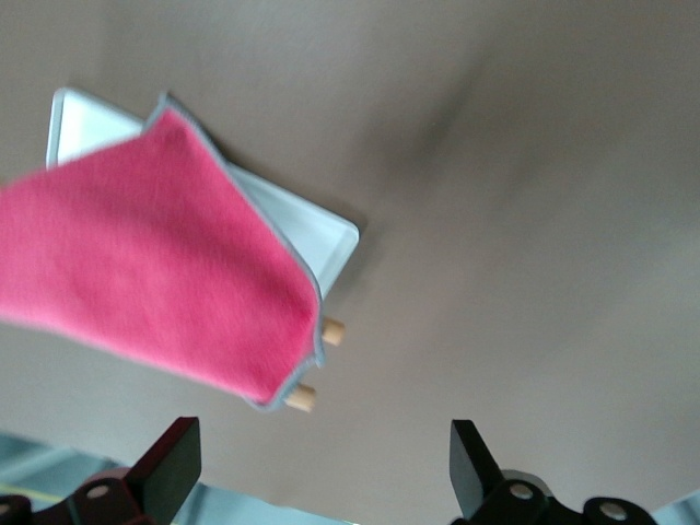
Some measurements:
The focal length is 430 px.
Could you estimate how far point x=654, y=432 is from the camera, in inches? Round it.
Approximately 20 in.
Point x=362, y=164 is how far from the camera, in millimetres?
I'd say 324 mm.
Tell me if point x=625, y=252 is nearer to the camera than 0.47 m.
yes
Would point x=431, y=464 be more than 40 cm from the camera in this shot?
yes
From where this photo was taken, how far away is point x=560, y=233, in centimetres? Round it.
Estimated at 35 cm.
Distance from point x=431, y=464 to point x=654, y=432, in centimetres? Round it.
My estimate is 27 cm.
